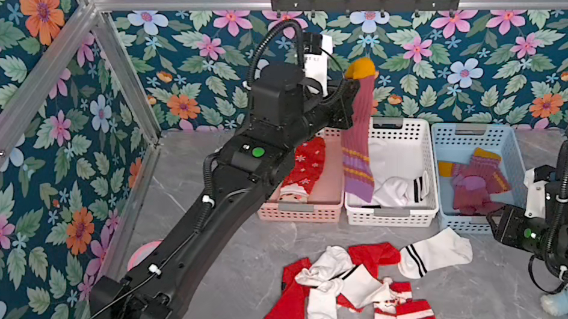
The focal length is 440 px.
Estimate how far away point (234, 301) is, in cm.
92.9
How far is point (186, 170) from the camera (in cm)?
114.1
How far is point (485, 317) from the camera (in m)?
0.901
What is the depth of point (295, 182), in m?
1.087
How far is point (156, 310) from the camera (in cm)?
43.2
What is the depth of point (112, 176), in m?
1.085
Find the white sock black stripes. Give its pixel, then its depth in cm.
(420, 184), 107.7 cm
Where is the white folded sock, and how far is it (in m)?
(447, 248), 0.991 m
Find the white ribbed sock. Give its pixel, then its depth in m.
(333, 276), 0.922 m
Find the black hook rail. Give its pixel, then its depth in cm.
(383, 3), 93.1 cm
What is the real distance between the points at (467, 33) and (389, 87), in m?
0.229
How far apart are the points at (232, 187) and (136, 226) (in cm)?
63.2
